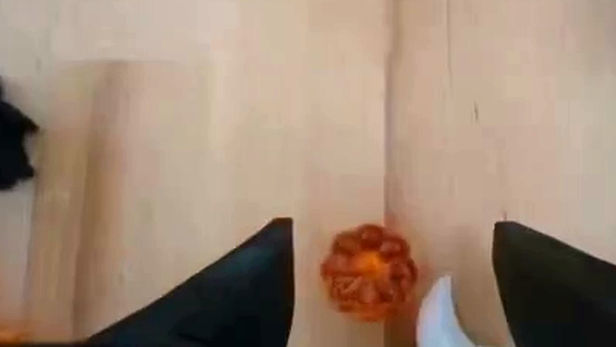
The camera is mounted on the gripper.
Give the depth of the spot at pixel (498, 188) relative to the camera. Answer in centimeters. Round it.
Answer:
Around 12 centimeters
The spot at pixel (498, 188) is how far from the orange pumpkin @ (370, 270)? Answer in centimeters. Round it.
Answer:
Around 4 centimeters
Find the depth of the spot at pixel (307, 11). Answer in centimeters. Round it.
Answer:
Around 14 centimeters
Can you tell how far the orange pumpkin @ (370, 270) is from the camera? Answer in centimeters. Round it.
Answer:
Around 12 centimeters
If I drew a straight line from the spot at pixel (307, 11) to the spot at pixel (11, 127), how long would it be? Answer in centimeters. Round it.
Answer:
Around 8 centimeters
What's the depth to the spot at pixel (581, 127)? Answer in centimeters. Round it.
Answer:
Around 12 centimeters
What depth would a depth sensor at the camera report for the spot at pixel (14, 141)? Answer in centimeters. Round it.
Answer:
Around 14 centimeters
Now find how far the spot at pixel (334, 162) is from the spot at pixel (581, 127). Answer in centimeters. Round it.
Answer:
Around 7 centimeters
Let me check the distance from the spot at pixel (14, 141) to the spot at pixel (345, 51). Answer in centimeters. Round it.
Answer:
Around 9 centimeters
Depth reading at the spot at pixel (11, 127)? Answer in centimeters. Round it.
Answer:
Around 14 centimeters
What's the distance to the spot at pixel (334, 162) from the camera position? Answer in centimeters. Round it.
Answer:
Around 13 centimeters
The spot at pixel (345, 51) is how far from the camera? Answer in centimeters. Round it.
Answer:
Around 13 centimeters
